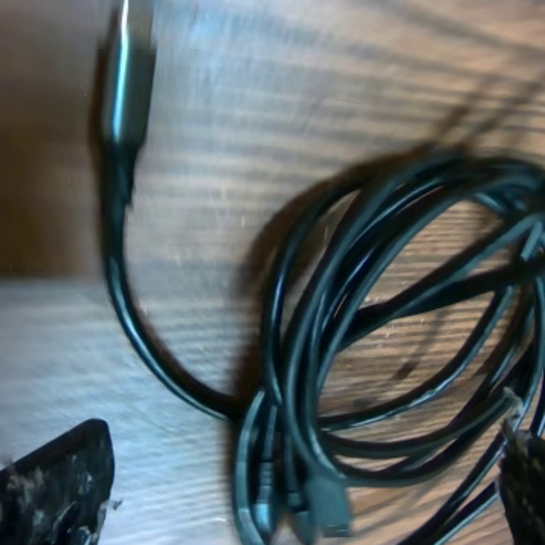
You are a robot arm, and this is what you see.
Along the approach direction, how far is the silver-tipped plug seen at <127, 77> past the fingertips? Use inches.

About 1.9 inches.

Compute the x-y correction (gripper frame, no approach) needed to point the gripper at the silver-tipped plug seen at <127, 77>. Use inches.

Left: 1.6 inches, up: 2.5 inches.

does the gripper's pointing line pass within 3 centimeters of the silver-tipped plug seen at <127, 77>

No.

